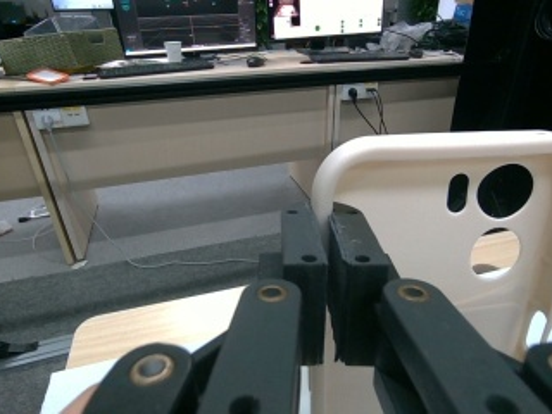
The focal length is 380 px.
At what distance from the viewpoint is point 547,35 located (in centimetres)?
110.0

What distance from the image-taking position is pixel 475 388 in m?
0.047

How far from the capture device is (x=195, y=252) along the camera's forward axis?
1.695m

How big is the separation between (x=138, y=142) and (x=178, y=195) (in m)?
0.714

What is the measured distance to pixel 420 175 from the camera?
0.453 feet

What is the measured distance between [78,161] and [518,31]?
1.611m

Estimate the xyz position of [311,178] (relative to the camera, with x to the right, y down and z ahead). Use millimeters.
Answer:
(191, -152, 2002)

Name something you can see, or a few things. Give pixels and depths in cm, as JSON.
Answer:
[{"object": "case", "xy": [457, 233], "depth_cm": 16.0}]

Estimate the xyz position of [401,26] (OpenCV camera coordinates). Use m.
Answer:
(0.632, -0.909, 1.859)

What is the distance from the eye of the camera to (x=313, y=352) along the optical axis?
8.3 centimetres

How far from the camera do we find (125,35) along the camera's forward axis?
1.618 metres

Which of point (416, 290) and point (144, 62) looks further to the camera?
point (144, 62)

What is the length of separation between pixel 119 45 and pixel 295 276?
181.7 centimetres

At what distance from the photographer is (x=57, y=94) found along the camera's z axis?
95.2 cm

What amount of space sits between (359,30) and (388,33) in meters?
0.149

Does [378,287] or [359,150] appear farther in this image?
[359,150]

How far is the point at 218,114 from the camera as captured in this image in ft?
5.129

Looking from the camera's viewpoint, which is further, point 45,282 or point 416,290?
point 45,282
